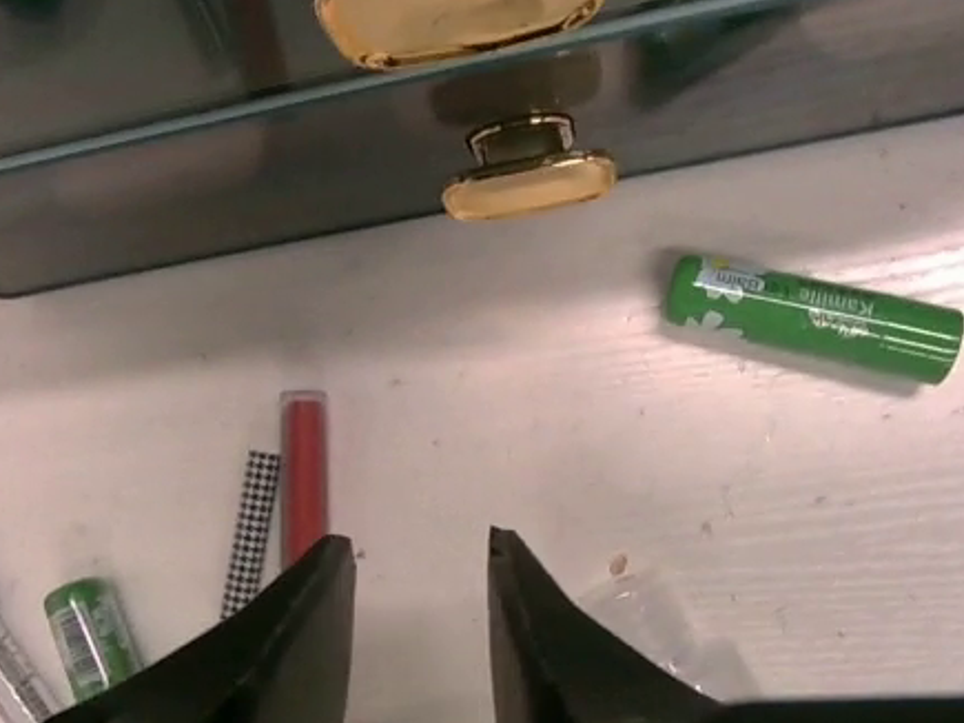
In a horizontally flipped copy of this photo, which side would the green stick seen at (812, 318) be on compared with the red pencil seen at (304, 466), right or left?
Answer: Left
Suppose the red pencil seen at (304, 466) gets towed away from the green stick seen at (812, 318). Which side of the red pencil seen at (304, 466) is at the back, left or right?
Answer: Right
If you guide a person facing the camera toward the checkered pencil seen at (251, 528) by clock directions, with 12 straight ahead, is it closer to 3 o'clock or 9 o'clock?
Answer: 3 o'clock
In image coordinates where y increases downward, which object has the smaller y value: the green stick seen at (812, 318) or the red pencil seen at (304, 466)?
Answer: The green stick
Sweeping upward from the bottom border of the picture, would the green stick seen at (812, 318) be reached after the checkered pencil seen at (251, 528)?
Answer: Yes
